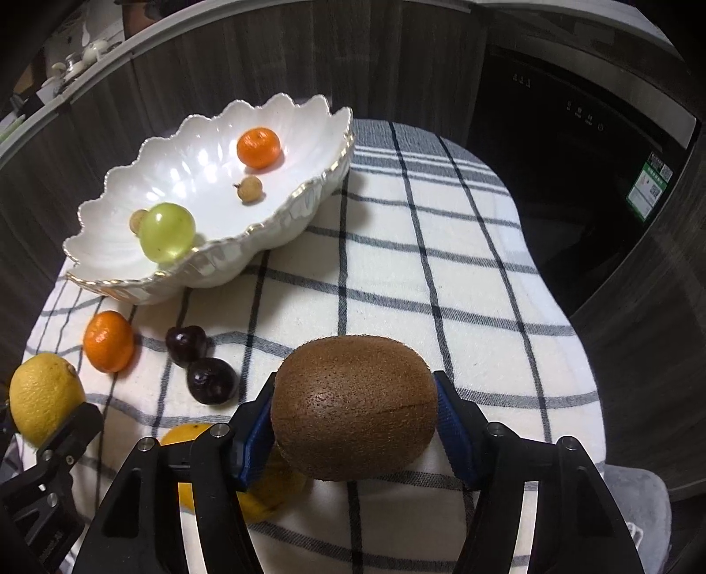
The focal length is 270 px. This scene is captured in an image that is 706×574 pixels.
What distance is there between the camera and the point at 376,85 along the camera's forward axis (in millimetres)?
563

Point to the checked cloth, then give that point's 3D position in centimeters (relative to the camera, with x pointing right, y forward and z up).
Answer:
(441, 265), at (6.2, 19.2, 2.8)

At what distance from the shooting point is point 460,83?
0.53m

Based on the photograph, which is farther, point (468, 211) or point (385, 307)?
point (468, 211)

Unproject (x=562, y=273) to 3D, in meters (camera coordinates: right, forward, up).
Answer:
(0.430, 0.450, 0.065)

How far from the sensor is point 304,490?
11.3 cm

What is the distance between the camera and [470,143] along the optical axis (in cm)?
65.9

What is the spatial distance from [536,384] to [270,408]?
6.06 inches

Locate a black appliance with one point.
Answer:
[574, 111]

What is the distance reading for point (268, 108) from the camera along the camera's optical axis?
0.824ft

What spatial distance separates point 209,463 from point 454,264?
0.19m

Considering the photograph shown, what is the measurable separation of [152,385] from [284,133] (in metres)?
0.28

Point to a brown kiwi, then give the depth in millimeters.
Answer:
(353, 406), 77 millimeters

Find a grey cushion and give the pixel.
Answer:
(636, 499)

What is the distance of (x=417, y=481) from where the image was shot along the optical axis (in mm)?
116

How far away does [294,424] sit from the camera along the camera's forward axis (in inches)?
3.05

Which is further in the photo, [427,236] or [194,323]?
[427,236]

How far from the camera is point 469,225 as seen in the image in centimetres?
21.7

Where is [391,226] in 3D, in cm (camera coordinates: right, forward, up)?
(2.8, 21.5, 6.3)

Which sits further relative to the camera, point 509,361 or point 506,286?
point 506,286

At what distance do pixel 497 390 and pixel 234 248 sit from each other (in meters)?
0.17
